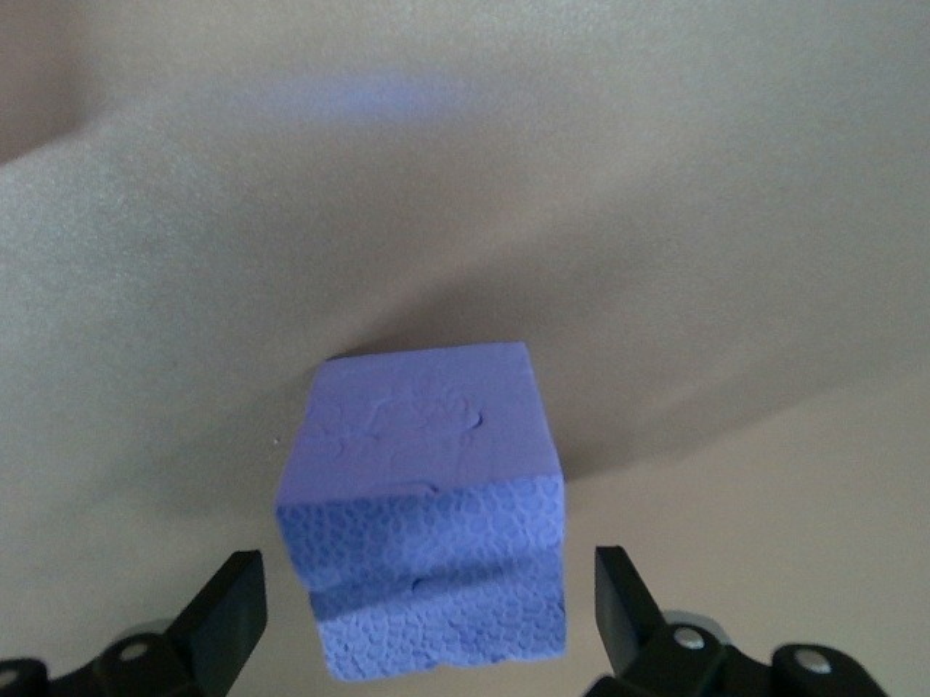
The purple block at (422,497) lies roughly 6.1 centimeters from the fingertips.
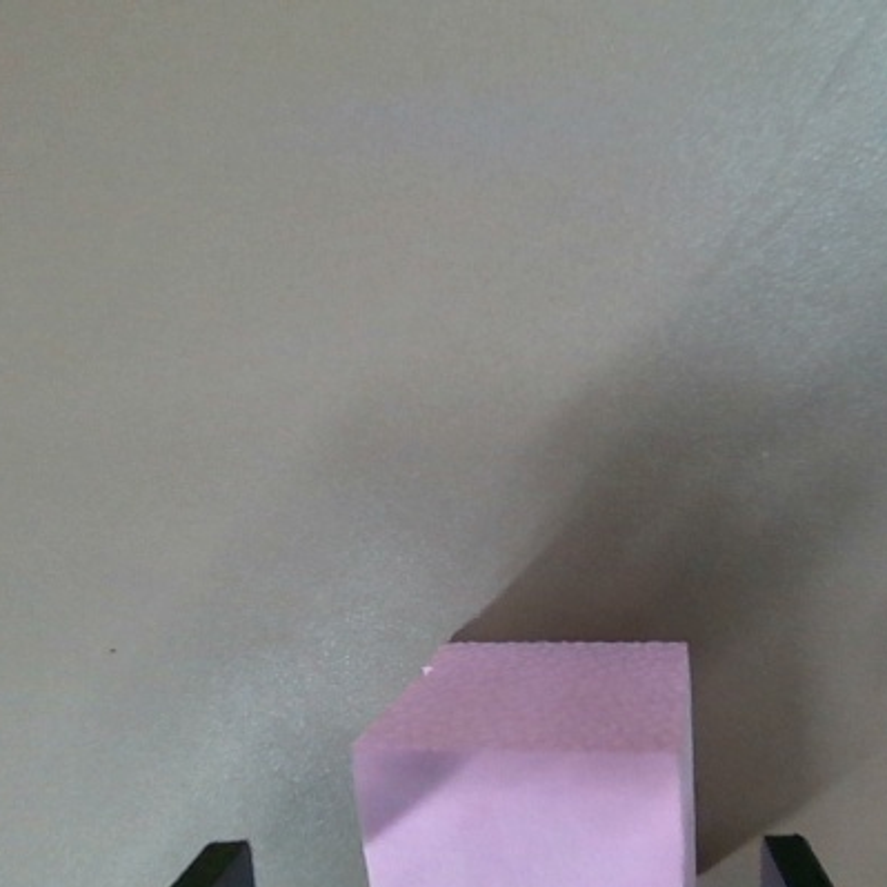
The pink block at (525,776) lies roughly 2.3 centimeters from the fingertips.
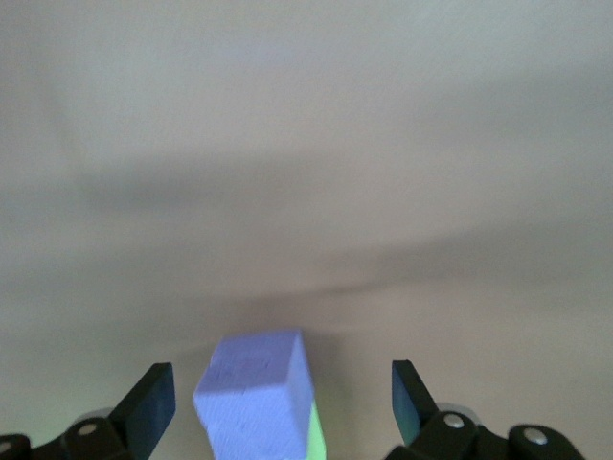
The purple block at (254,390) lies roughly 3.7 centimeters from the fingertips.
